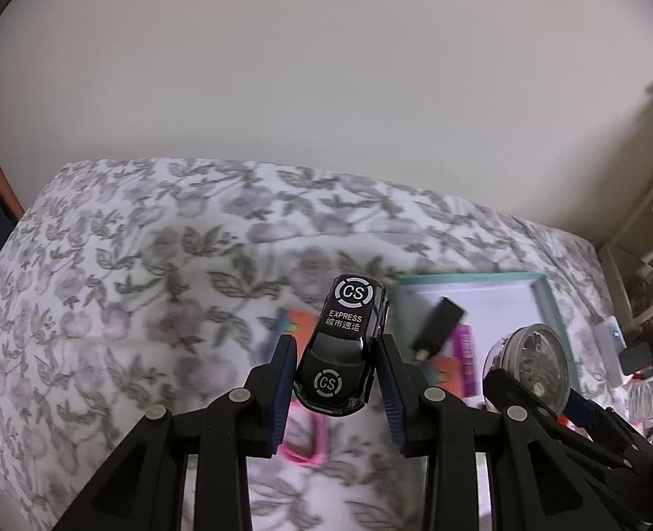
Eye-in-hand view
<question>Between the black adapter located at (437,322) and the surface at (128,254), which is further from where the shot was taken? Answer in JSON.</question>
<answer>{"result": "surface at (128,254)"}</answer>
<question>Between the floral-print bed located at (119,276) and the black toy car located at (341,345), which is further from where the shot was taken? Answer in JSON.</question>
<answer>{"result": "floral-print bed"}</answer>
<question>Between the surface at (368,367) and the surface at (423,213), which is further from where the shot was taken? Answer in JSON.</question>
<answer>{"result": "surface at (423,213)"}</answer>
